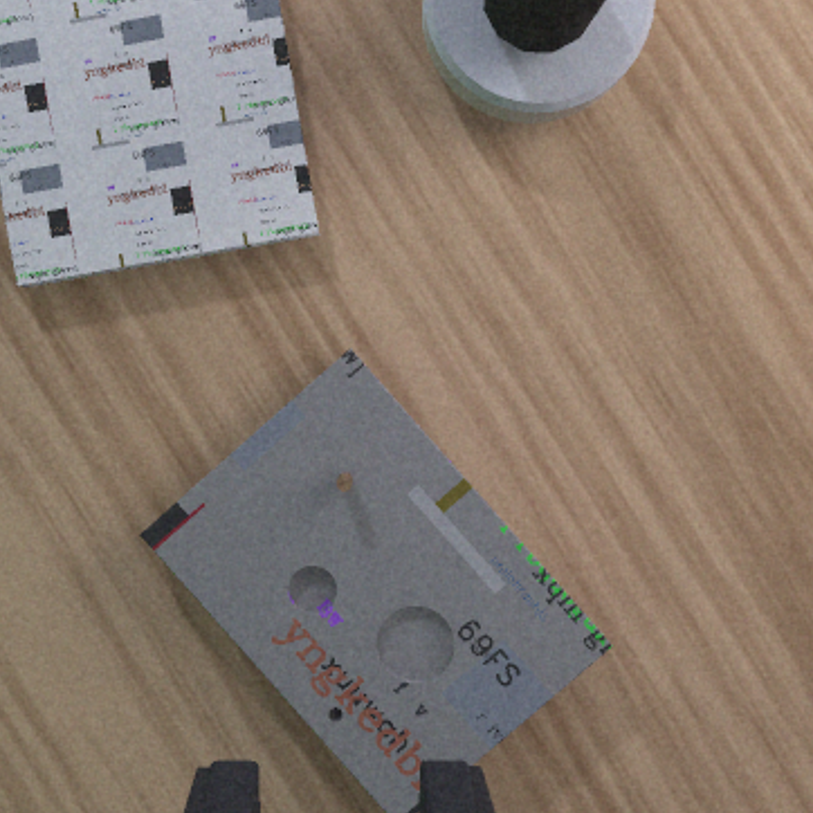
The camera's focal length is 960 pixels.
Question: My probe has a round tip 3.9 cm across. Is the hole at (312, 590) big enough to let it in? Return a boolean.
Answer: False

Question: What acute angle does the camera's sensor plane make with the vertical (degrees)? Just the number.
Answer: 86

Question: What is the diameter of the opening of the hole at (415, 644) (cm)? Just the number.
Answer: 3.1

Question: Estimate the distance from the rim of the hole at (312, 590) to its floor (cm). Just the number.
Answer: 0.4

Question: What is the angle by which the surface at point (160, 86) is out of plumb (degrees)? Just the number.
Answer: 90

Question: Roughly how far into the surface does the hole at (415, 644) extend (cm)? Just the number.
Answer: 0.3

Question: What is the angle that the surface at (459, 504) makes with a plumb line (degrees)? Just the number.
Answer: 90

